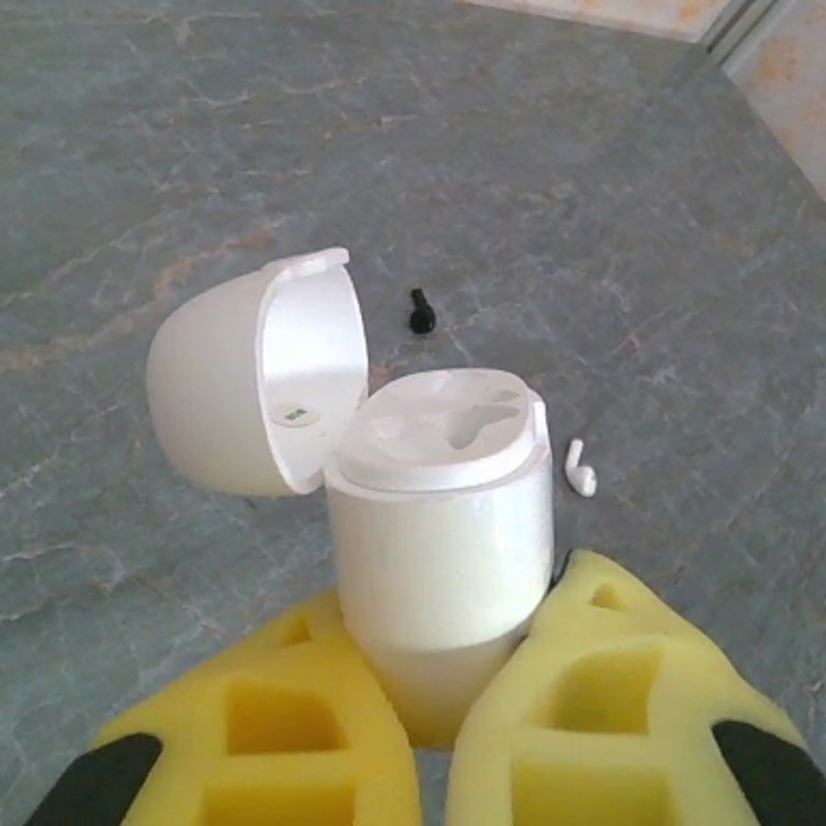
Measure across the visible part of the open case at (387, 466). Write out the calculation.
Physical size ≈ 4.2 cm
Edges: (227, 283), (524, 623)
Size in pixels = √((524 − 227)² + (623 − 283)²) = 451 px
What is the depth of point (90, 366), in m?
0.36
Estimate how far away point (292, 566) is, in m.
0.35
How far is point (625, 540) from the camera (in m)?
0.44
